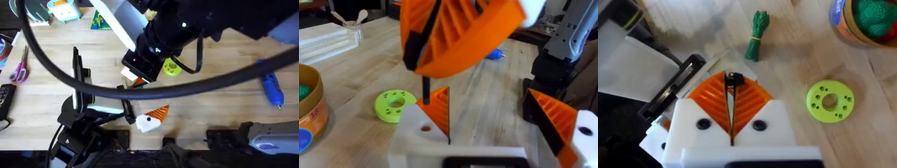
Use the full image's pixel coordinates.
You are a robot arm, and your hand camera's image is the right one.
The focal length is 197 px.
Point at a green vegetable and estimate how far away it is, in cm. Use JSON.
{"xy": [757, 28], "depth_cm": 40.0}
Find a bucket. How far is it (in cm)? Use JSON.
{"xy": [841, 15], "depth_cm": 34.2}
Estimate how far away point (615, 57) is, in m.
0.167
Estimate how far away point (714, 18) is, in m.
0.432
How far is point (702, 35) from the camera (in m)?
0.438
